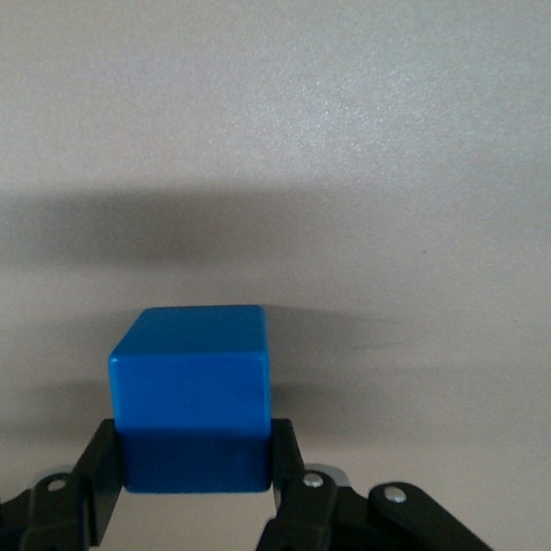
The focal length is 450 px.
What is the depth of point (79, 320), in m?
0.186
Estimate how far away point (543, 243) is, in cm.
16.7
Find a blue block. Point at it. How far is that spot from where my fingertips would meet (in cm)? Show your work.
Where the fingertips would meet: at (196, 439), depth ≈ 16.4 cm
Blue block: at (191, 393), depth ≈ 14.1 cm
Forward = object depth - fingertip depth = 14.1 - 16.4 = -2.3 cm
Right of the fingertips ≈ 0.0 cm
Down from the fingertips ≈ -2.3 cm
Straight-line distance = √(forward² + right² + down²) = √((-2.3)² + 0.0² + (-2.3)²) = 3.3 cm
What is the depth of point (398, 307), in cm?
17.7
